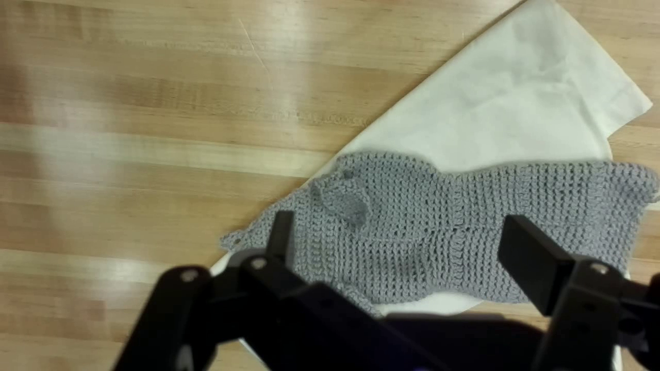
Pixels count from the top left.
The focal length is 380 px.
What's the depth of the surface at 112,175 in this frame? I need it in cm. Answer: It's about 35.8 centimeters away.
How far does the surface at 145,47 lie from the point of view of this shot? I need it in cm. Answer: Around 32.4 centimeters.
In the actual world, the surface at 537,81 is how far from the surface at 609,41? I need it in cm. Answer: Around 6.8 centimeters, point to point.
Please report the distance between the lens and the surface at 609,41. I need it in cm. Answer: Close to 32.3 centimeters.
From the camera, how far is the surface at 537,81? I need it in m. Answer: Maybe 0.326 meters.
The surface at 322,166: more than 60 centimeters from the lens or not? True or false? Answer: False
